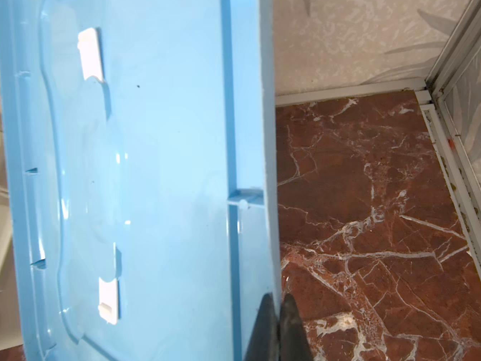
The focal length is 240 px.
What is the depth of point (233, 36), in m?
0.089
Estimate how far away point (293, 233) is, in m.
0.360
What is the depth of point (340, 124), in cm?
42.2
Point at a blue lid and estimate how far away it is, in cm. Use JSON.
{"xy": [141, 169], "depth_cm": 13.3}
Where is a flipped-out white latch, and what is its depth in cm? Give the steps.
Position in the image: (108, 307)
Edge pixels: (108, 282), (108, 322)
Size in pixels = 322 − 282 = 40 px
Physical size ≈ 2.6 cm
Depth = focal length × physical size ÷ size in pixels = 240 × 2.6 ÷ 40 = 15.6 cm
